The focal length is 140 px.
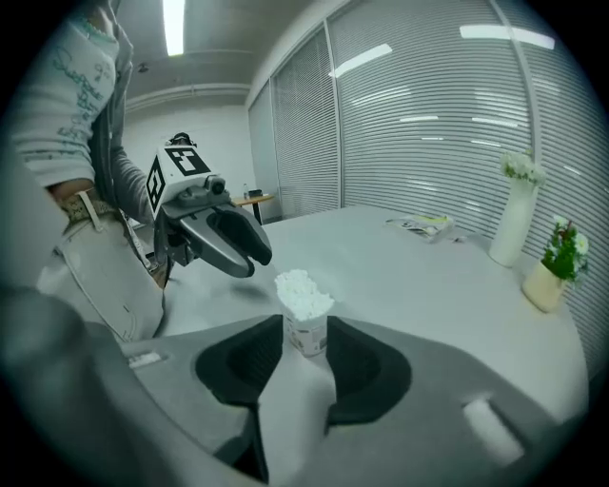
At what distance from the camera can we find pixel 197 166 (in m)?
0.147

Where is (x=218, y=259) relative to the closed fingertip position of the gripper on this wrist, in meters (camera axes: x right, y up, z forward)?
(-0.084, 0.038, 0.028)

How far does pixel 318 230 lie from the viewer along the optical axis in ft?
1.642

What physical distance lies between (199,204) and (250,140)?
3094 millimetres

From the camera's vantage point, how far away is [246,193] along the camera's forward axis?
5.880 ft

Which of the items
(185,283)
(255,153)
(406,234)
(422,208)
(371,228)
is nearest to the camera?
(185,283)

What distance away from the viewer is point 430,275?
0.236 meters

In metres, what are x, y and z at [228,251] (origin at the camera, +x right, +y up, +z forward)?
(-0.081, -0.007, 0.139)

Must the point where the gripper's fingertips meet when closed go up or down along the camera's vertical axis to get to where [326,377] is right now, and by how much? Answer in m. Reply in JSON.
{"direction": "down", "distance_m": 0.086}

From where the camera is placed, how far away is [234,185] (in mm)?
2516

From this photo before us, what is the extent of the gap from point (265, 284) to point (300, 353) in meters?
0.143

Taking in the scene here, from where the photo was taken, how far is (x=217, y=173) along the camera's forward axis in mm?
172

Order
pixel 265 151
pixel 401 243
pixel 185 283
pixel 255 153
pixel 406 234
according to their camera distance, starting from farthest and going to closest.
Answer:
1. pixel 255 153
2. pixel 265 151
3. pixel 406 234
4. pixel 401 243
5. pixel 185 283

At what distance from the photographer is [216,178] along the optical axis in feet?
0.539

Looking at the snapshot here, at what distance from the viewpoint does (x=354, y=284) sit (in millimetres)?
241

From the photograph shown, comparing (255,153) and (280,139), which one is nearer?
(280,139)

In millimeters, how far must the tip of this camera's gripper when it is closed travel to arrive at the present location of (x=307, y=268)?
191

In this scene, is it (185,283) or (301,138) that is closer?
(185,283)

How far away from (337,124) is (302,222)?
859mm

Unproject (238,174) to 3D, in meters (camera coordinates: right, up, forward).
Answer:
(-1.330, 1.370, 2.482)

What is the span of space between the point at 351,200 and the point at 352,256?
836mm

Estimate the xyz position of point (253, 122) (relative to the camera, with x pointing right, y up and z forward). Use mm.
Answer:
(-949, 2196, 2020)

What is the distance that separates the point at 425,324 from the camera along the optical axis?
149 mm

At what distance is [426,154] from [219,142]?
123.40 inches

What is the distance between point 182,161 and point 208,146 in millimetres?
3085

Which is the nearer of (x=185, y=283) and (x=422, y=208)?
(x=185, y=283)

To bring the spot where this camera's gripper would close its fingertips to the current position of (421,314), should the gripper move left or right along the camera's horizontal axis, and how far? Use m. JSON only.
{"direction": "right", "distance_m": 0.176}
